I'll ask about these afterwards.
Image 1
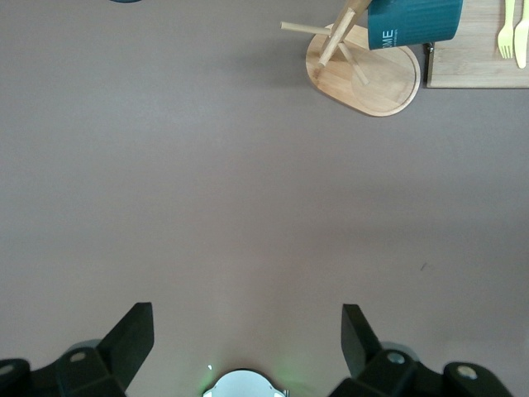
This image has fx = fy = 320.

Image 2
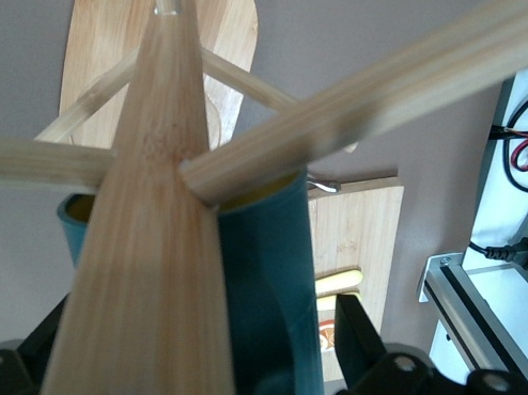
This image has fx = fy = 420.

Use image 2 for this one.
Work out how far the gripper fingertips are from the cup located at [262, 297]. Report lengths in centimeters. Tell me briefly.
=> About 6.2 cm straight-line.
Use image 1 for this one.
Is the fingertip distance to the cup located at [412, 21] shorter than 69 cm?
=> Yes
